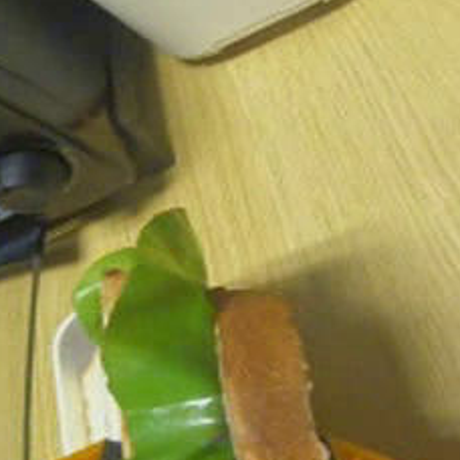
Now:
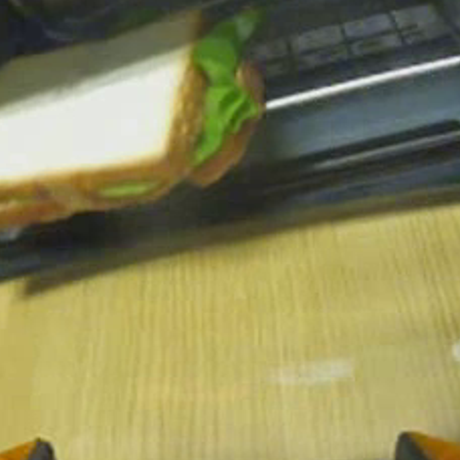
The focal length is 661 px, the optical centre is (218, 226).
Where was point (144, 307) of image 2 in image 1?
out of view
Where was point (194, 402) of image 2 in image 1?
out of view
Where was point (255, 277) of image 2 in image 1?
out of view
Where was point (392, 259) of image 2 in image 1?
out of view
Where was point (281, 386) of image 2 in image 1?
out of view
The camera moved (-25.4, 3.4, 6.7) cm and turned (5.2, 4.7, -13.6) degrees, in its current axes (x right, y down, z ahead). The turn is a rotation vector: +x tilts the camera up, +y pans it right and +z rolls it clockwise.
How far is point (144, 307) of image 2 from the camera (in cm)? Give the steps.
Same point in image 1: out of view, so can't triangulate
Depth ≈ 33.6 cm
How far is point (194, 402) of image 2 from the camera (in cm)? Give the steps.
Same point in image 1: out of view, so can't triangulate
Depth ≈ 28.8 cm
